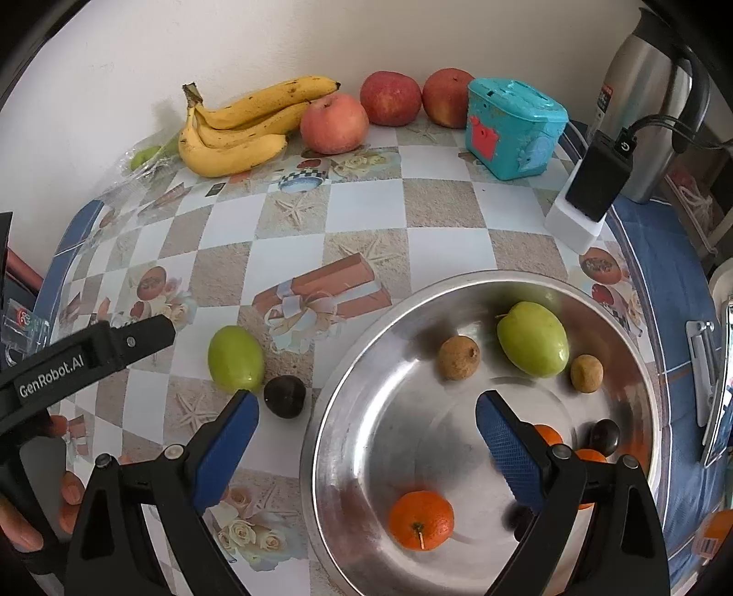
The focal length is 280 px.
### What is the distance between the camera and pixel (446,181)? Round it.
23 cm

### Taking pixel (580,385) as the closer one, how much farther is pixel (250,193)? Round it.
11 cm

### What distance is there between pixel (188,347) and pixel (336,345)? Round it.
13 cm

### Along the optical axis, what's the offset from pixel (336,345) to pixel (357,241)? Round it.
3 cm

### If I drew a straight line from pixel (250,193) to pixel (580,385), how long would it be? Round it.
33 cm

### Is distance camera to pixel (135,381) smaller than 8 cm?
nope

### Checking: how far is pixel (188,347) from my camera right now? Round it.
20 cm

